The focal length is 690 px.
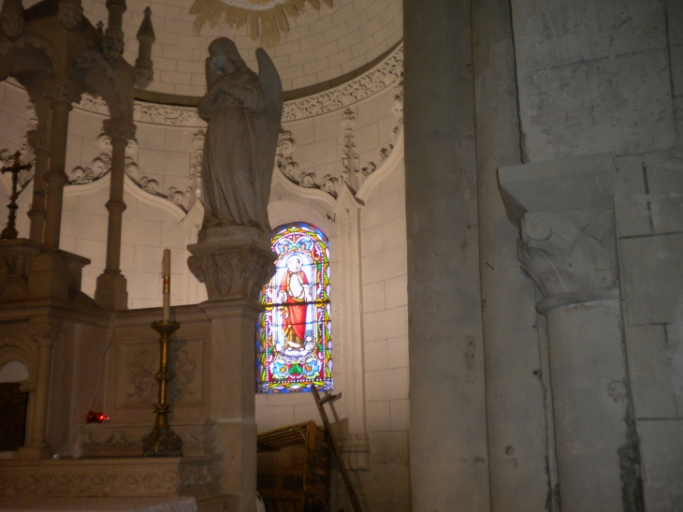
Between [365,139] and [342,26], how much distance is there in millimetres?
1741

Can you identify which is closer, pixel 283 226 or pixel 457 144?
pixel 457 144

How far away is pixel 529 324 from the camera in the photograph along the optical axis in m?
2.59

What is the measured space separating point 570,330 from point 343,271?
21.5 ft

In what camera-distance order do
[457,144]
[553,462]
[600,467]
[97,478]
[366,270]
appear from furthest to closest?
[366,270] → [97,478] → [457,144] → [553,462] → [600,467]

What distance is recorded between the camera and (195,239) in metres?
9.36

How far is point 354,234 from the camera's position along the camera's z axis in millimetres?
8719

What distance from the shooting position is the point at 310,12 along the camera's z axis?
381 inches

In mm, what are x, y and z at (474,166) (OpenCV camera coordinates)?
(626, -422, 3215)

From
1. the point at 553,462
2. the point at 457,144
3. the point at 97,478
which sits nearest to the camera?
the point at 553,462

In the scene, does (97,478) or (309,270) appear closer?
(97,478)

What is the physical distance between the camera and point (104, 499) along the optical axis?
3611 mm

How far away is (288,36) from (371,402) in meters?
5.28

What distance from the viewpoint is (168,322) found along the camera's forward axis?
4156mm

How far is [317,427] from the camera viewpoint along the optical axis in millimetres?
7852

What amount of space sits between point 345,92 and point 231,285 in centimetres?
535

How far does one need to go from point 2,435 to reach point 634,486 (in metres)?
3.89

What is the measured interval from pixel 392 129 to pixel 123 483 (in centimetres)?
583

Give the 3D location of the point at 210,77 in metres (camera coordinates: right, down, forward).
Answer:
(-1.01, -1.37, 5.25)

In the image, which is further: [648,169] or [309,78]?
[309,78]

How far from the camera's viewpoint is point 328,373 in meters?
8.90

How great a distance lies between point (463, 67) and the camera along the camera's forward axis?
3.37 m

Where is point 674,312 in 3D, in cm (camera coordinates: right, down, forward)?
(103, 17, 212)
